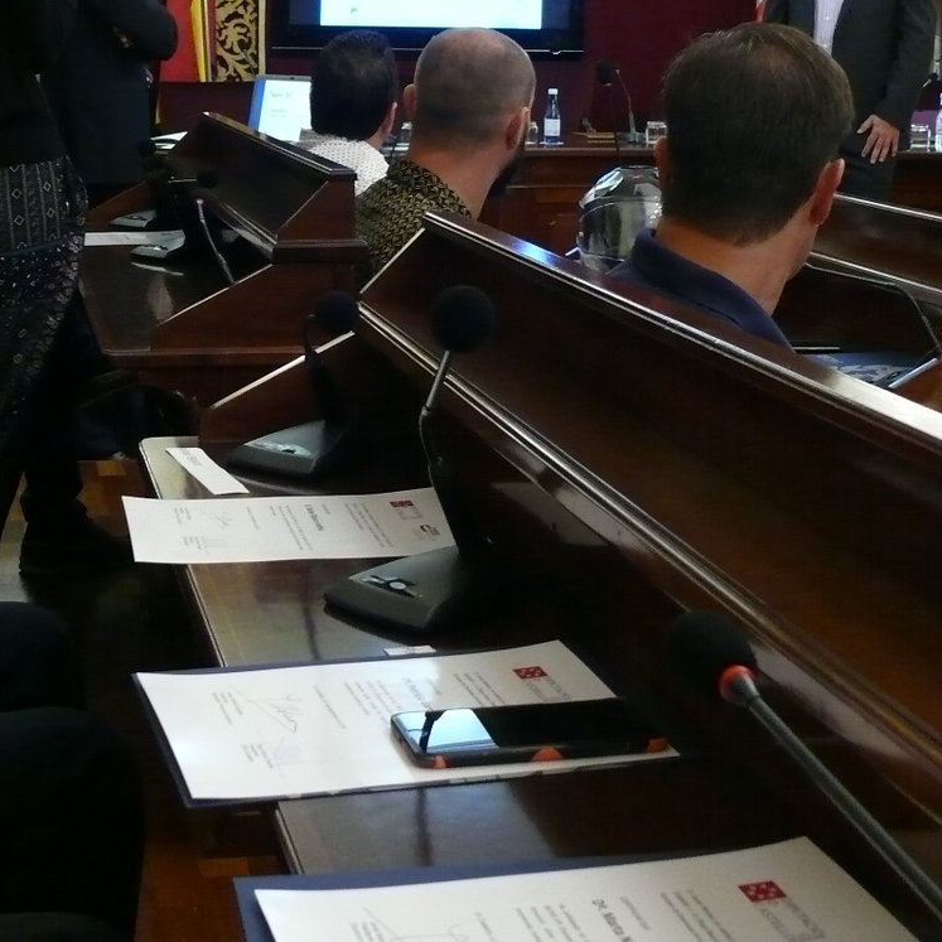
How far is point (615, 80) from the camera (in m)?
7.307
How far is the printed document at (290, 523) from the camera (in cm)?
170.8
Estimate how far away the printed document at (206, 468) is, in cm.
189.4
